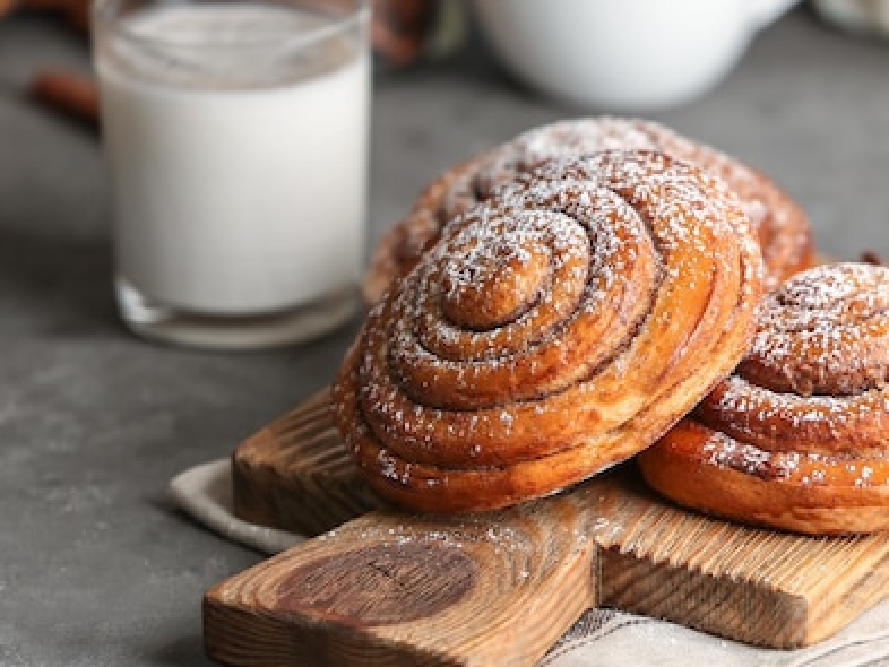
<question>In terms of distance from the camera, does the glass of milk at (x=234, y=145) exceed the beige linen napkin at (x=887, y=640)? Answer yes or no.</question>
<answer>Yes</answer>
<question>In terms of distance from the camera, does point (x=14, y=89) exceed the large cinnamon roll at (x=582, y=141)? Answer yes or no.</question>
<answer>Yes</answer>
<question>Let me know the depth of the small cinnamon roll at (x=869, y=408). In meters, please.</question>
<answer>0.749 meters</answer>
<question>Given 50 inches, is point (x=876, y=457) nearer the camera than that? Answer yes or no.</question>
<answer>Yes</answer>
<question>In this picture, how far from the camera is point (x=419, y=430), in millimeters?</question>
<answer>748 millimeters</answer>
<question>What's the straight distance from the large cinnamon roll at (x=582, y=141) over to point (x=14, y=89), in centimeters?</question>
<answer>28.3 centimeters</answer>
